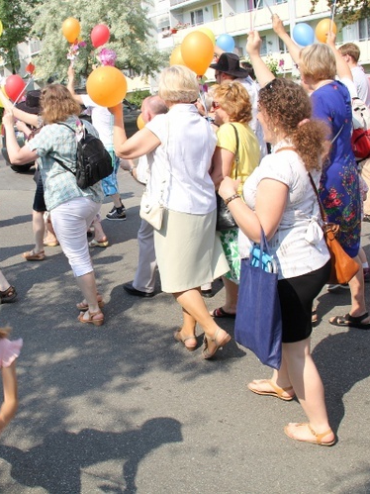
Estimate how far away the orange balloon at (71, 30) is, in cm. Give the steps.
Endpoints: (71, 17), (71, 44)
Physical size: about 30.0 cm
Size in the image = 44 - 17 = 27 px
Focal length: about 640 px
Distance from the camera = focal length * physical size / size in the image = 640 * 30.0 / 27 = 711.1 cm
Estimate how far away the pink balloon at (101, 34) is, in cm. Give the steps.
Endpoints: (99, 23), (99, 47)
Physical size: about 27.2 cm
Size in the image = 47 - 23 = 24 px
Distance from the camera = focal length * physical size / size in the image = 640 * 27.2 / 24 = 725.3 cm
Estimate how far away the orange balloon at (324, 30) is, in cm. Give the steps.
Endpoints: (325, 18), (325, 43)
Physical size: about 29.2 cm
Size in the image = 43 - 18 = 25 px
Distance from the camera = focal length * physical size / size in the image = 640 * 29.2 / 25 = 747.5 cm
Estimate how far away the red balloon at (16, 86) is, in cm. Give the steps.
Endpoints: (15, 74), (15, 102)
Physical size: about 30.8 cm
Size in the image = 102 - 74 = 28 px
Distance from the camera = focal length * physical size / size in the image = 640 * 30.8 / 28 = 704.0 cm
